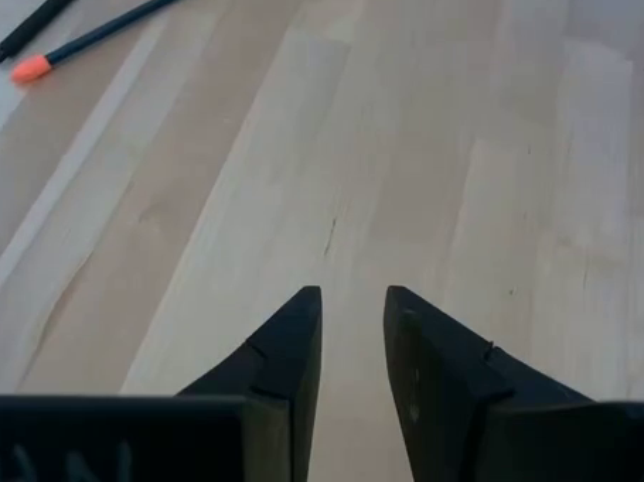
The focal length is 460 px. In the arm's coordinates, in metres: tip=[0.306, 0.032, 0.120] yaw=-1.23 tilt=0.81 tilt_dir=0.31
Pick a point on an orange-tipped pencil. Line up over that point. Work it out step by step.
Orange-tipped pencil: pixel (36, 65)
Where the gripper would land: (324, 388)
Error right in the picture ≈ -0.186 m
Error up in the picture ≈ 0.196 m
Picture right, in the arm's axes = (cos(yaw), sin(yaw)) = (cos(-1.23), sin(-1.23)) = (0.334, -0.942)
Picture up, in the arm's axes = (-sin(yaw), cos(yaw)) = (0.942, 0.334)
Move = error right × picture right + error up × picture up = -0.186 × (0.334, -0.942) + 0.196 × (0.942, 0.334) = (0.123, 0.241) m
New position = tip + move = (0.306, 0.032) + (0.123, 0.241) = (0.429, 0.273) m
Length of the move = √(0.123² + 0.241²) = 0.271 m
Already lined up (within 0.02 m)? 0.271 ≥ 0.02, so no
